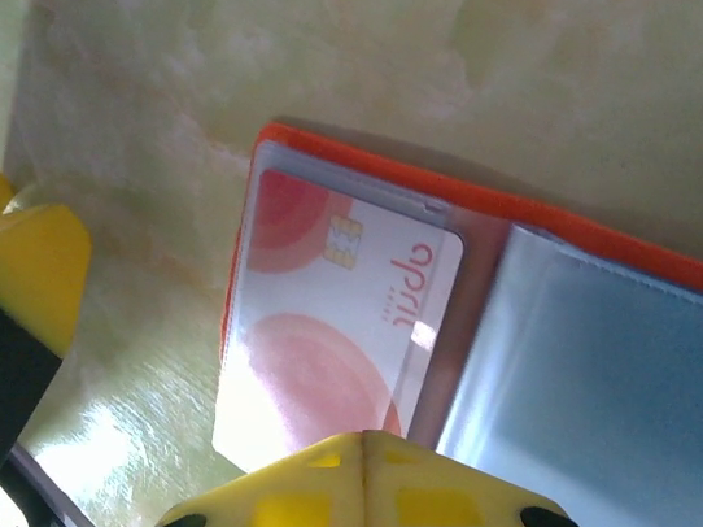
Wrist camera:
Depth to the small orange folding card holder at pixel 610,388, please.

9.4 cm.

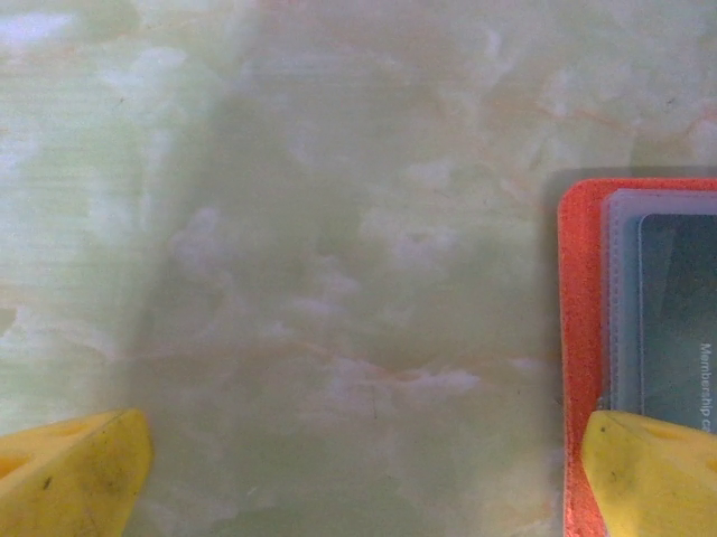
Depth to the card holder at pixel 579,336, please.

10.0 cm.

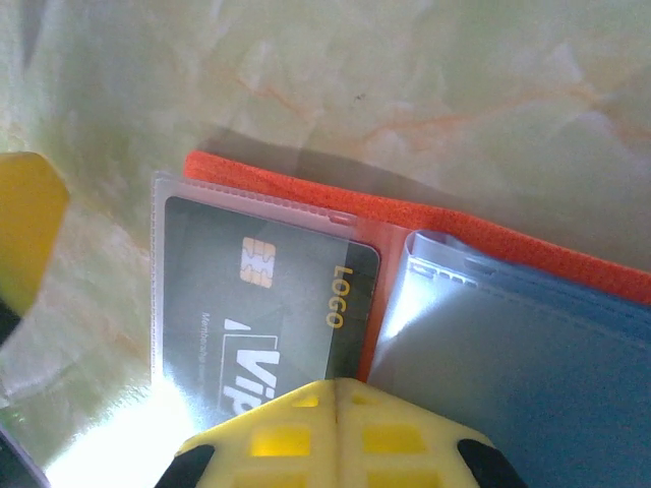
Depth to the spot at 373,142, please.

8.5 cm.

